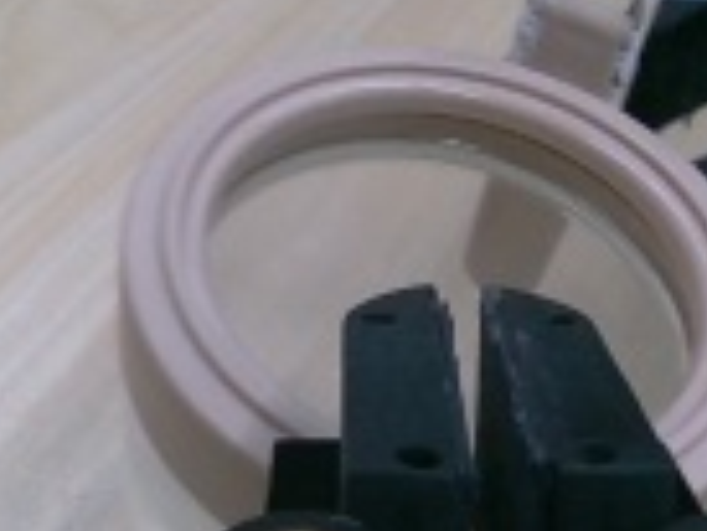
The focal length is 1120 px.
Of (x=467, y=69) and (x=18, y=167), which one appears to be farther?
(x=18, y=167)

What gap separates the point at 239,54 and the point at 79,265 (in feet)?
0.285

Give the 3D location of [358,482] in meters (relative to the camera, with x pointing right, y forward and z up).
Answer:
(0.000, 0.082, -0.016)

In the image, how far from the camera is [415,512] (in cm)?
8.2

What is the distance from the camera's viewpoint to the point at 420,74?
0.515ft

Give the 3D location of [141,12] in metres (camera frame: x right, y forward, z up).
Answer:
(-0.057, 0.315, 0.068)

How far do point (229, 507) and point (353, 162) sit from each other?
6.4 centimetres

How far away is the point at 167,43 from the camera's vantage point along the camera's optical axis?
30.8 cm

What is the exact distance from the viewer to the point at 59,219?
258 millimetres

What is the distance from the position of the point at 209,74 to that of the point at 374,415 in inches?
8.77

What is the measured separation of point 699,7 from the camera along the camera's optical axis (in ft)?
0.636

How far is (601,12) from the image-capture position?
15.9 cm

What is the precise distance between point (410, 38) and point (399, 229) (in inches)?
7.09

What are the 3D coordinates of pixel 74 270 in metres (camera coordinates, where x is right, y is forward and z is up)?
(-0.061, 0.248, -0.002)

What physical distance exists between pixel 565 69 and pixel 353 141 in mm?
34

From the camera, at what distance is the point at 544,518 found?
7.9 cm

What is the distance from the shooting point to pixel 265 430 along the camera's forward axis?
0.337 ft

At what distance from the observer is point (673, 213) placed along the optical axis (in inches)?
5.67

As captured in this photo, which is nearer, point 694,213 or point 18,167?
point 694,213

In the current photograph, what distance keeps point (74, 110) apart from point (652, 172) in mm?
174
